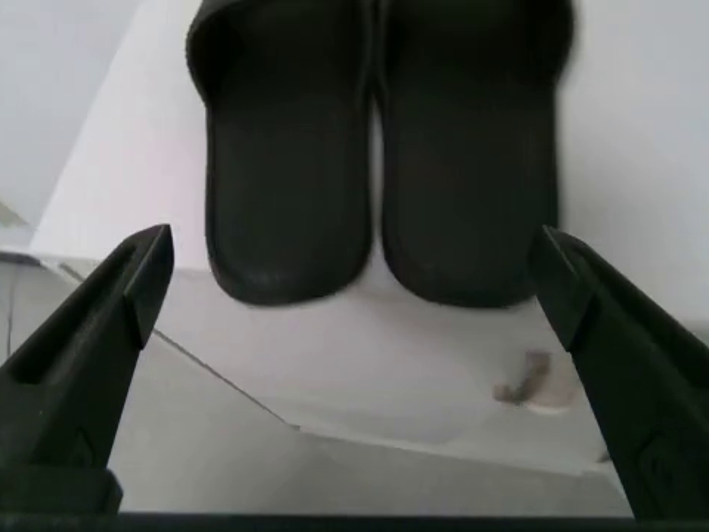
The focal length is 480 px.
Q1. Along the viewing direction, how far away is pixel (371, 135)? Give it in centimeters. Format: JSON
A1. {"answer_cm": 25.1}

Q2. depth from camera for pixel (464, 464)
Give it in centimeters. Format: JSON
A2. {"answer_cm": 101.9}

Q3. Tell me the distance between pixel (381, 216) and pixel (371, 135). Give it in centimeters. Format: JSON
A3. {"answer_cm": 4.7}

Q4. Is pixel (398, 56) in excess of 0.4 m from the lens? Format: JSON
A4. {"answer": false}

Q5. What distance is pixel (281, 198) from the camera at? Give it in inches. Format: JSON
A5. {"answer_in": 9.2}

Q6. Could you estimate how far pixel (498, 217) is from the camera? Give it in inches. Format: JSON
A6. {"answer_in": 8.7}

